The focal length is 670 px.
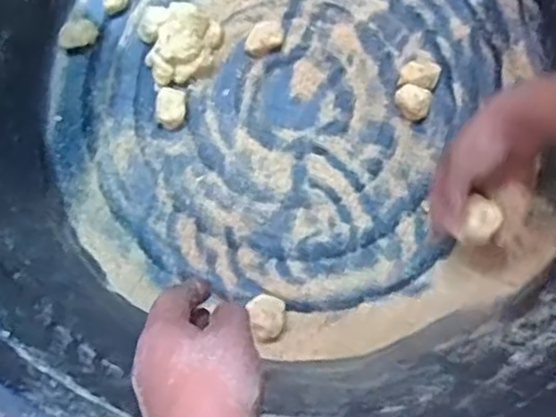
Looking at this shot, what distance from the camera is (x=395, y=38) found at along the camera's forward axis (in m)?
0.731

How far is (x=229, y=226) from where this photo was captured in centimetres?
69.1

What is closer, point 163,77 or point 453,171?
point 453,171

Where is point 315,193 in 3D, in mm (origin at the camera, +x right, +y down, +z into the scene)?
(39, -15, 697)

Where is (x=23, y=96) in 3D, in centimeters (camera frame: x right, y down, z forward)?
(-25.5, -11.2, 67.0)

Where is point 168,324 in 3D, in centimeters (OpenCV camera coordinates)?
(-5.9, 6.2, 35.9)

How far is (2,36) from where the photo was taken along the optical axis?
0.635 m

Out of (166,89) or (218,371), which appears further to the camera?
(166,89)

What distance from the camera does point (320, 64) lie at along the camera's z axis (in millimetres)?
721

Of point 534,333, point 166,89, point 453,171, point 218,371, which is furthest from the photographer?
point 166,89

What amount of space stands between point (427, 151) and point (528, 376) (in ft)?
0.947

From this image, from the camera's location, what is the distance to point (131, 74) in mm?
719

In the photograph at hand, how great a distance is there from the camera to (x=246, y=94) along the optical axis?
710mm

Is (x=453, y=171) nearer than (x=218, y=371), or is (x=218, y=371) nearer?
(x=218, y=371)

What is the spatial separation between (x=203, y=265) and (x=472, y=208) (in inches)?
10.56

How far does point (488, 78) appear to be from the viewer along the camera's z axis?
71.7 cm

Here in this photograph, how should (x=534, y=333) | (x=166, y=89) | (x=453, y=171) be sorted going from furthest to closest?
(x=166, y=89) → (x=453, y=171) → (x=534, y=333)

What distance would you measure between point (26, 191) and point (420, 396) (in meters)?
0.401

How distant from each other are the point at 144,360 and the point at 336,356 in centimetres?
34.4

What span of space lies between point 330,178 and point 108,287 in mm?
251

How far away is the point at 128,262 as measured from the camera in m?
0.680

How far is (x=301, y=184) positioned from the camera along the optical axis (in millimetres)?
700

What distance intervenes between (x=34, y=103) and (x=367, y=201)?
1.174 ft
